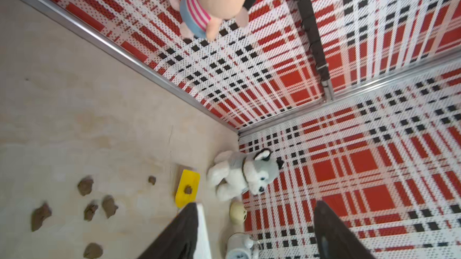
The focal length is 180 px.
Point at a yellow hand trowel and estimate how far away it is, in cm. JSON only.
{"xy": [189, 179], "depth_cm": 50.4}
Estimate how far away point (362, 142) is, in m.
0.67
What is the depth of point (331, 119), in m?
0.76
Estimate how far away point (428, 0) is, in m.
0.46
